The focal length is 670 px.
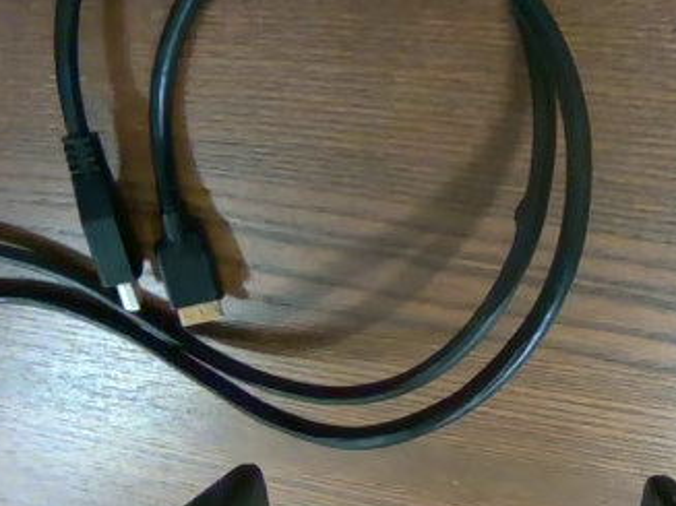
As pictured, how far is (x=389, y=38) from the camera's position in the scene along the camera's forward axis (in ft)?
0.552

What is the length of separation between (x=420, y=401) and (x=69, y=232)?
0.124 meters

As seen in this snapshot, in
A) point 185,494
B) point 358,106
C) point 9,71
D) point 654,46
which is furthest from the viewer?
point 185,494

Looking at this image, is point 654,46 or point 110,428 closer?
point 654,46

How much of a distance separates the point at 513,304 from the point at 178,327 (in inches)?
4.31

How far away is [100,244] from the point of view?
8.23 inches

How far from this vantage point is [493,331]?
0.185 metres

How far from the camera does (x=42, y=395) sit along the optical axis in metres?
0.264

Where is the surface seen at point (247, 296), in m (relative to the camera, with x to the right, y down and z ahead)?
(-0.027, 0.013, 0.213)

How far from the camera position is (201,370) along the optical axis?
227 mm

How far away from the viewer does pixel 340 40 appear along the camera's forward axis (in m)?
0.173

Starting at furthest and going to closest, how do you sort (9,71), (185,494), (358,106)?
1. (185,494)
2. (9,71)
3. (358,106)

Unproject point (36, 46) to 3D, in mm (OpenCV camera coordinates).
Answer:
(-84, -59, 210)

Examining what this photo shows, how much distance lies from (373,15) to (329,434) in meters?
0.124

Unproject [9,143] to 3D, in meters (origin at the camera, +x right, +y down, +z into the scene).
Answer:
(-0.099, -0.033, 0.227)

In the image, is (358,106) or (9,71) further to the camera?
(9,71)

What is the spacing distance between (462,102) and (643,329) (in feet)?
0.251

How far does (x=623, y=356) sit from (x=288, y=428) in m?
0.107

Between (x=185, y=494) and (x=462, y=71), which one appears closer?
(x=462, y=71)

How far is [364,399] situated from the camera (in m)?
0.207

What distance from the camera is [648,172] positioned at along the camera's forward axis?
15.4 cm

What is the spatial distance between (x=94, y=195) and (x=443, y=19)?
0.111 meters

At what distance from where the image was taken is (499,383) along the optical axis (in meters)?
0.182
